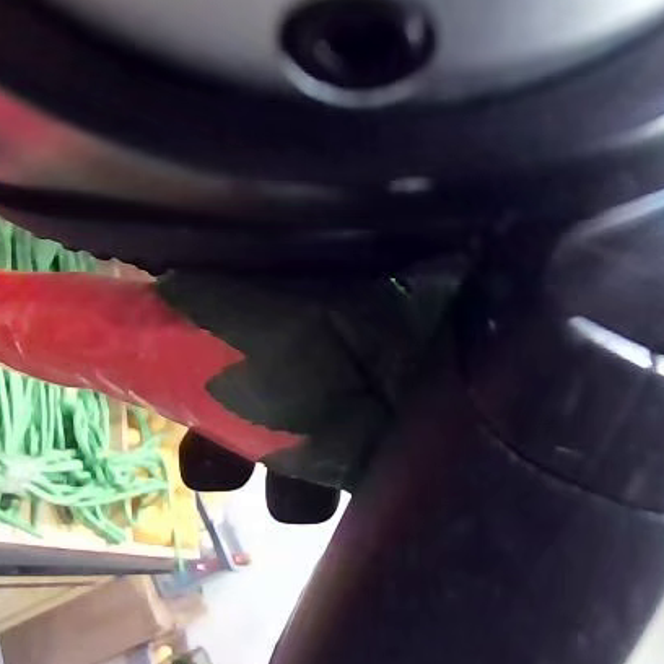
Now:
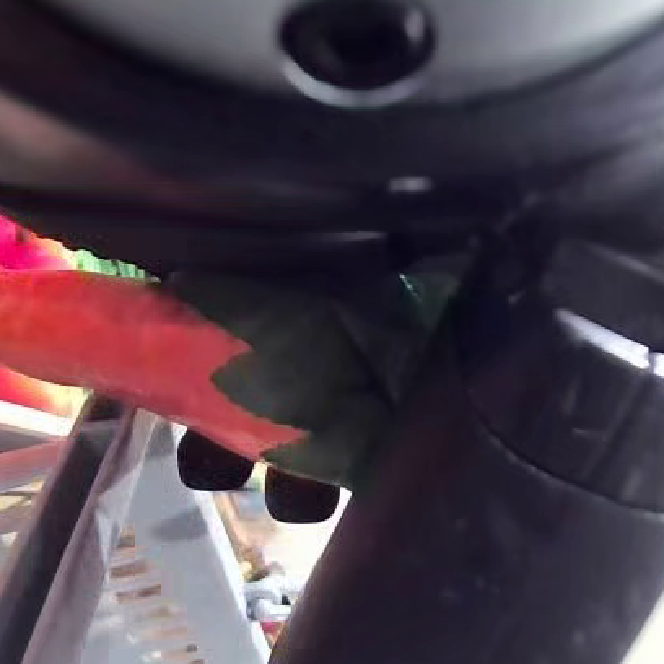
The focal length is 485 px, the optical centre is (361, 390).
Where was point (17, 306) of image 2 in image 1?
moved
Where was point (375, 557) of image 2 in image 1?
on the gripper
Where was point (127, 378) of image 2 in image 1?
moved
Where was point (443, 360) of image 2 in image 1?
on the gripper
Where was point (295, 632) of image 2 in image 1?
on the gripper
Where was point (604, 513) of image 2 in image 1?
on the gripper
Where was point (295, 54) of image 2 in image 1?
on the gripper
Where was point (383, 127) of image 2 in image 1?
on the gripper
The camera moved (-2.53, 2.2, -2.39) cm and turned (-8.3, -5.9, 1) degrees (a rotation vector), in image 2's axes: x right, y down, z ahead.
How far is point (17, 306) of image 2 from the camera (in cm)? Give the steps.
In image 1: it moved, so can't triangulate
Depth by eye ~ 10.0 cm
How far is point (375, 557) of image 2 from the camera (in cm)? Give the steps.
In image 1: it moves with the camera, so can't triangulate
Depth by eye ~ 6.3 cm
